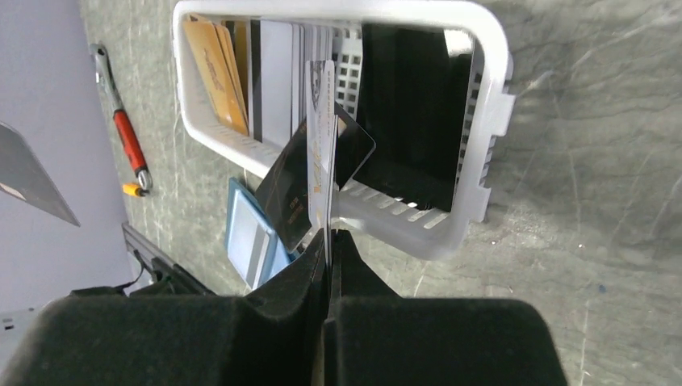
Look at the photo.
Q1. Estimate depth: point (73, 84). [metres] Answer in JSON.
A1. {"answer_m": 0.654}

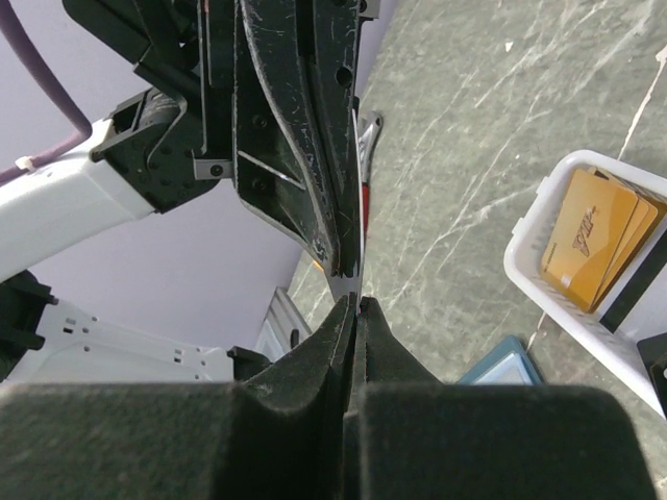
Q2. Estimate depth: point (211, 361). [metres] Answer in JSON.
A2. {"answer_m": 0.516}

